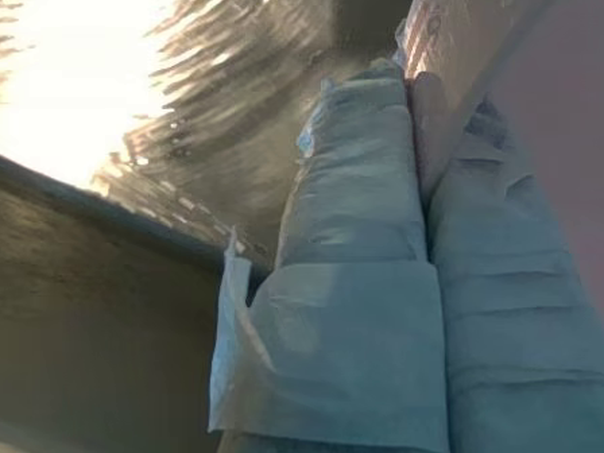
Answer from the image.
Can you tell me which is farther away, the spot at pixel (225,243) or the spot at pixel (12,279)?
The spot at pixel (225,243).
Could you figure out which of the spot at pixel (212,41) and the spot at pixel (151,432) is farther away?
The spot at pixel (212,41).
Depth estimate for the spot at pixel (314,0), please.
Around 18.6 inches.
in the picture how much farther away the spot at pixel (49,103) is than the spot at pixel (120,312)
Around 3.2 inches.
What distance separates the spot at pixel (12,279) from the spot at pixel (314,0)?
Around 8.6 inches.
